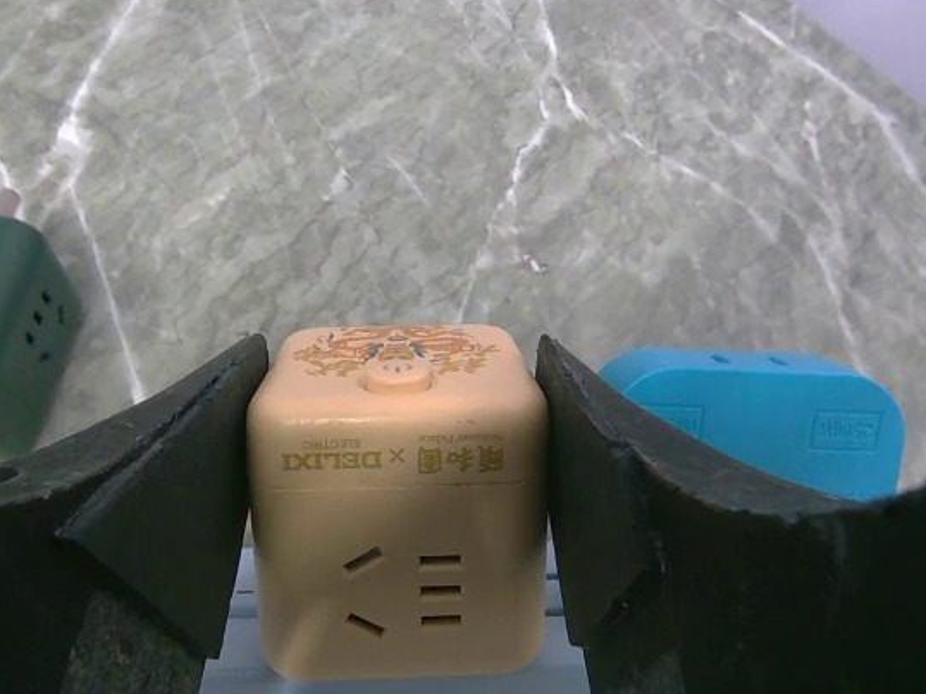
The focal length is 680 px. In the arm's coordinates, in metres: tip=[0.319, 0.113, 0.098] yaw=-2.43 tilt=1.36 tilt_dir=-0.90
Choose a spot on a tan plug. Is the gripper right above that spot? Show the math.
Tan plug: at (398, 436)
Where the gripper would land: (400, 360)
Offset right in the picture ≈ -0.004 m
Offset up in the picture ≈ -0.024 m
Picture right, in the arm's axes = (cos(yaw), sin(yaw)) = (cos(-2.43), sin(-2.43)) = (-0.757, -0.653)
Picture up, in the arm's axes = (-sin(yaw), cos(yaw)) = (0.653, -0.757)
Move = offset right × picture right + offset up × picture up = -0.004 × (-0.757, -0.653) + (-0.024) × (0.653, -0.757) = (-0.013, 0.021) m
Goal = tip + move = (0.319, 0.113) + (-0.013, 0.021) = (0.306, 0.134) m
Length of the move = √((-0.013)² + 0.021²) = 0.025 m
Lined up (within 0.02 m)? 0.025 ≥ 0.02, so no
